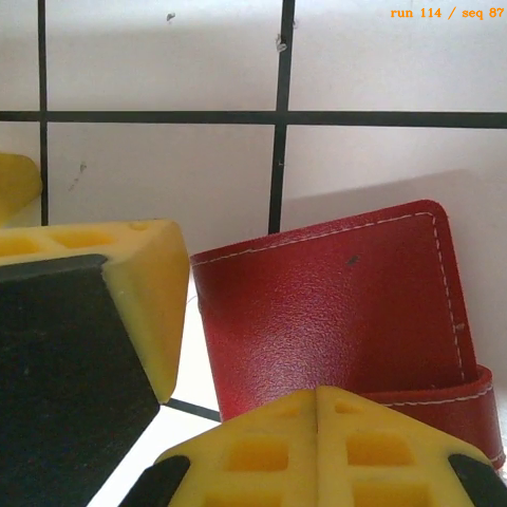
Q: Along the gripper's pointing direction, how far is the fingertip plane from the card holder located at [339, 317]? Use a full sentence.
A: The approach-axis offset between the TCP and the card holder located at [339, 317] is 2.1 cm.
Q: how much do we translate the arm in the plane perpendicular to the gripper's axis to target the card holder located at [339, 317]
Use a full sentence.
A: Centering the claw on the card holder located at [339, 317] means moving it 0.6 cm right and 1.1 cm up.
